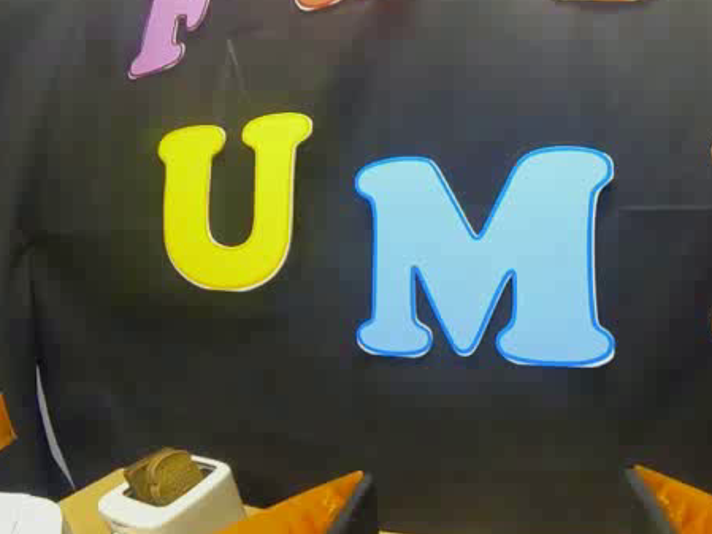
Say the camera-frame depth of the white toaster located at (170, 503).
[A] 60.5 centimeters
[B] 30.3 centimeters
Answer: [A]
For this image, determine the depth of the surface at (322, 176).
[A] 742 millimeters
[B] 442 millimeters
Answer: [A]
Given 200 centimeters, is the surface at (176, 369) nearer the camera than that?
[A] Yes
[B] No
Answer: [A]
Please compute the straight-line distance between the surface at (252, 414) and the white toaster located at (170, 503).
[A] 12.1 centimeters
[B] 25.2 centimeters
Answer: [B]
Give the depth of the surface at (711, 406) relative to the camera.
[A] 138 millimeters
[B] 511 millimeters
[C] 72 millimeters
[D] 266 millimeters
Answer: [B]
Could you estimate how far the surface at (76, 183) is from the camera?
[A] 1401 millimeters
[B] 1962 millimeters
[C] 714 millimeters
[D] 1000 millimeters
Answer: [D]
